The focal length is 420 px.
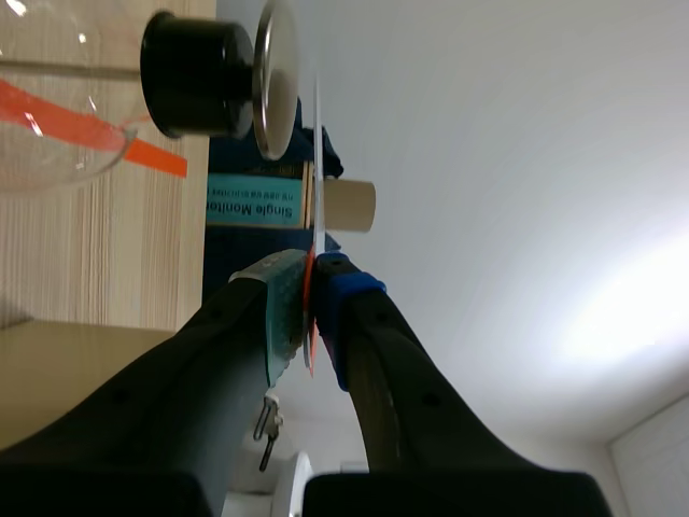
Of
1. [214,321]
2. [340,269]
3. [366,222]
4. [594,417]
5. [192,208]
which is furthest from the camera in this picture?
[594,417]

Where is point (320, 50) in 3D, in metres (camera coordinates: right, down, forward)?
(-0.067, -0.450, 0.915)

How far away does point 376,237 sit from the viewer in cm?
129.6

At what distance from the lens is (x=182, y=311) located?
45.6 cm

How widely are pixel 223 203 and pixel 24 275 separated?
0.347m

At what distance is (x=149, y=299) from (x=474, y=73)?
846mm

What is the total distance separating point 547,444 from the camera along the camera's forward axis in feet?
7.853

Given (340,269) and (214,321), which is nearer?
(214,321)

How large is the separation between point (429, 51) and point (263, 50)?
0.894 meters

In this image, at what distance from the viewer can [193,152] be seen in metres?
0.452

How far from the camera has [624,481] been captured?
222.9 centimetres

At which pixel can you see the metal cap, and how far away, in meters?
[276,79], 0.135 meters

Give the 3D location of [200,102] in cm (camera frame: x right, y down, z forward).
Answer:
(-4.5, -4.6, 12.6)

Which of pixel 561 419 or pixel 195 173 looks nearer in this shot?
pixel 195 173

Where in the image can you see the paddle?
(319, 140)

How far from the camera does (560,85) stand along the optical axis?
940mm

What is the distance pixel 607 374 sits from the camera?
180.8 cm

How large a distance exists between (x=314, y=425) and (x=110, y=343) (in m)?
2.456

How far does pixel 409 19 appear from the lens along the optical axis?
0.868 metres
